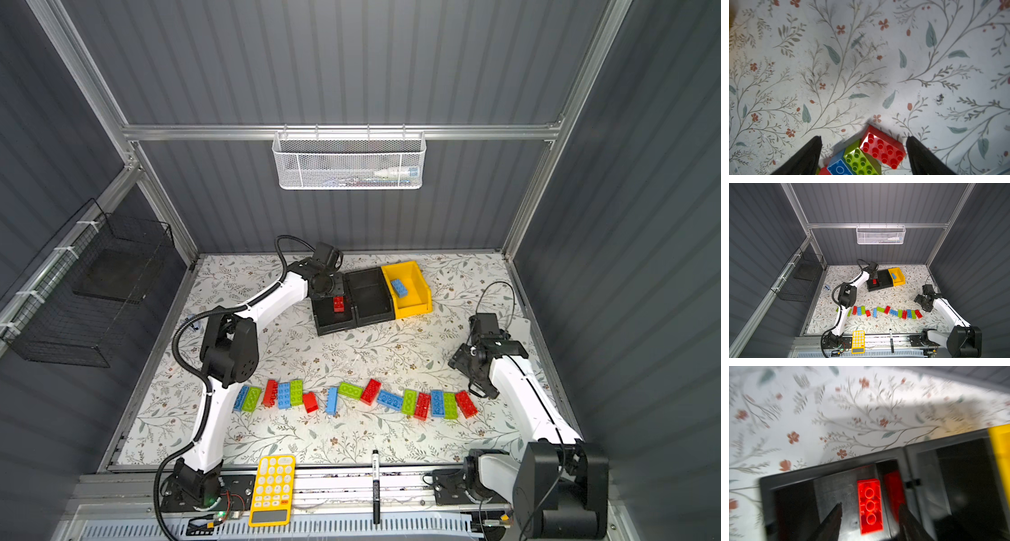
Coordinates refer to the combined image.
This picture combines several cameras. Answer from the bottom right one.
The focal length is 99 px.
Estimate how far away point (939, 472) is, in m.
0.188
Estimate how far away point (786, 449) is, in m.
0.144
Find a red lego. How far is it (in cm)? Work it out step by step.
Pixel: (870, 507)
Opposite edges: (859, 507), (881, 506)
Size in the image = √((881 - 859)² + (507 - 506)²) = 22 px
Physical size ≈ 3.1 cm
Depth = focal length · physical size / size in the image = 99 · 3.1 / 22 = 14.0 cm
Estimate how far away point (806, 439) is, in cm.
15.0
